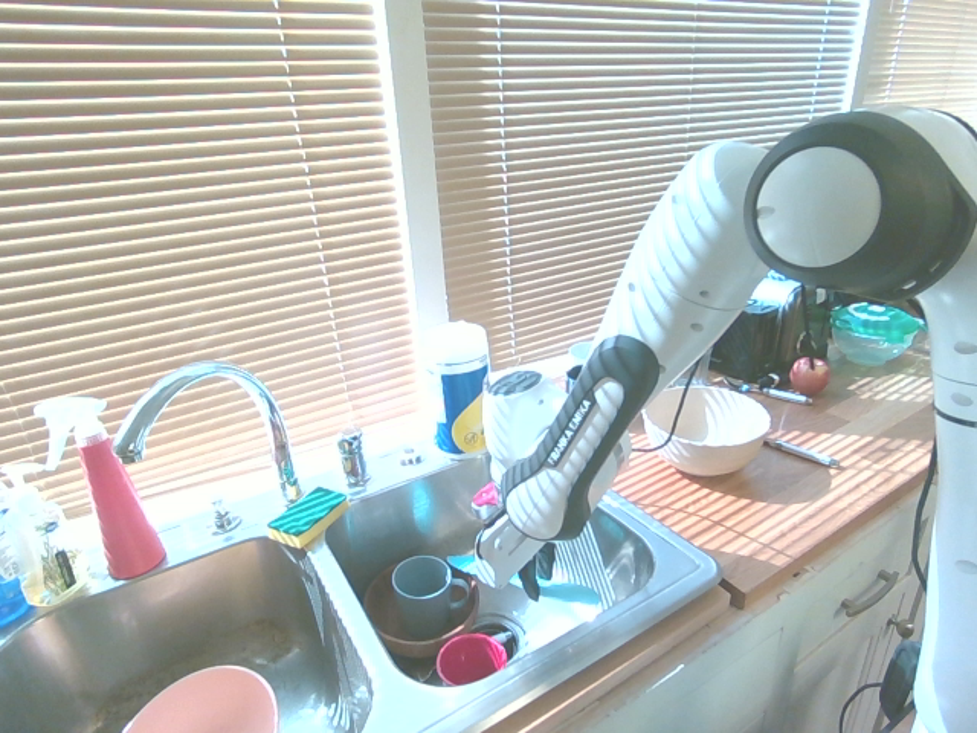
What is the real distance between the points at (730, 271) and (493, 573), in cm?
46.2
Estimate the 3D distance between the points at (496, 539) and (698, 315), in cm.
38.2
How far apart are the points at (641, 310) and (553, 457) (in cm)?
16.4
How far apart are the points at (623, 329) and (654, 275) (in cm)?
5.3
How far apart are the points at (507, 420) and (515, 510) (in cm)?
11.5
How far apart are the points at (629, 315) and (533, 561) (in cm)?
43.0
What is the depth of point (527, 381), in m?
0.703
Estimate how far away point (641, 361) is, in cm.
51.1
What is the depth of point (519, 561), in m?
0.775
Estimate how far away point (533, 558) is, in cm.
81.5
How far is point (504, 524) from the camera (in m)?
0.755
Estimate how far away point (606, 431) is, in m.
0.542
